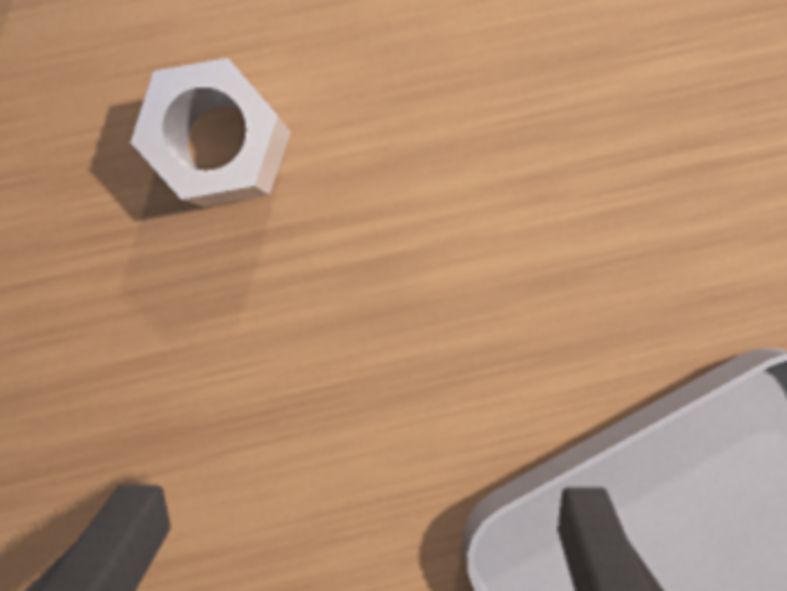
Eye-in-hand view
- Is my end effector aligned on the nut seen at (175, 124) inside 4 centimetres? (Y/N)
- N
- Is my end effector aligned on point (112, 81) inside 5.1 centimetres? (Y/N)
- N
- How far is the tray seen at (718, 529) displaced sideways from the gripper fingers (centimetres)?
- 11.5 centimetres to the right
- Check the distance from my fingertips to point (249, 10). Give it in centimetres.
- around 17.0 centimetres
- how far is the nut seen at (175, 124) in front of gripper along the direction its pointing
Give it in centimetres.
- around 11.3 centimetres
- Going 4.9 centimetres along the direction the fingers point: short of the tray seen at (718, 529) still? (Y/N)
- Y
